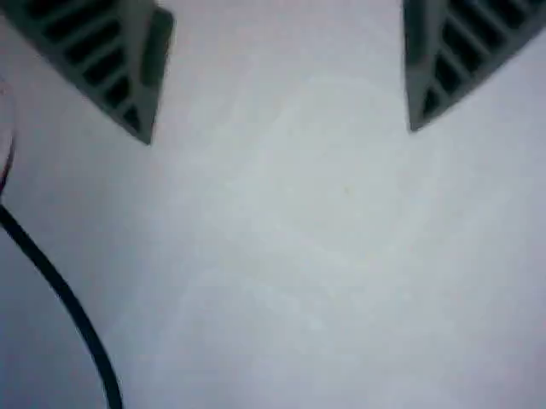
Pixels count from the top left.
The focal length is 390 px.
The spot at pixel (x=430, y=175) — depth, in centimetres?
Looks like 26.9 cm.
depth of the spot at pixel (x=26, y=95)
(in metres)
That's 0.226 m.
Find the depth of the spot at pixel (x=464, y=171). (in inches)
The spot at pixel (x=464, y=171) sits about 10.7 in away.
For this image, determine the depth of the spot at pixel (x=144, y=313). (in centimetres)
It's 25.1 cm away.
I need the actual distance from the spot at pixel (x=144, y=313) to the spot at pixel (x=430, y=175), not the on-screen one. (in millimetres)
Straight line: 213 mm.
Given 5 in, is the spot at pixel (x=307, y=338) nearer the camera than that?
No
